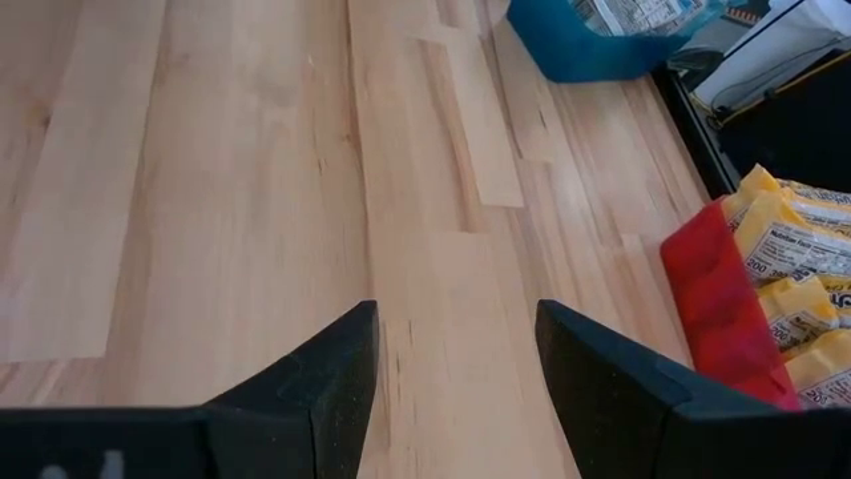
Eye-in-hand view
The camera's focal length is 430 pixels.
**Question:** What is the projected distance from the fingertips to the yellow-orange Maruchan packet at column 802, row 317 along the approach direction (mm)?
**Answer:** Projected onto the approach axis, the distance from the fingertips to the yellow-orange Maruchan packet at column 802, row 317 comes to 154 mm.

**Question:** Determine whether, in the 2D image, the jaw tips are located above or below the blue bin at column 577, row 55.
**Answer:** In the 2D image, the jaw tips are below the blue bin at column 577, row 55.

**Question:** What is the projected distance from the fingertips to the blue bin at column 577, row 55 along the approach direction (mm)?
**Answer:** Projected onto the approach axis, the distance from the fingertips to the blue bin at column 577, row 55 comes to 365 mm.

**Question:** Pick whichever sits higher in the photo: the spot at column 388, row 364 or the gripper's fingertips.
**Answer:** The gripper's fingertips are higher in the photo.

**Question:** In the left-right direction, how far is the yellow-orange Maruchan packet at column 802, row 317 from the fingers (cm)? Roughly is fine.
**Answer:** The left-right offset of the yellow-orange Maruchan packet at column 802, row 317 with respect to the end effector is 24 cm to the right.

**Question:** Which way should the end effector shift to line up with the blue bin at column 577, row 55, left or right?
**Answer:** To grasp the blue bin at column 577, row 55, the jaws have to slide right.

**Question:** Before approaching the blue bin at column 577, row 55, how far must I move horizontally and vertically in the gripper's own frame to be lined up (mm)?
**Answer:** The alignment correction needed for the blue bin at column 577, row 55 in the gripper's own frame is 143 mm to the right and 79 mm up.

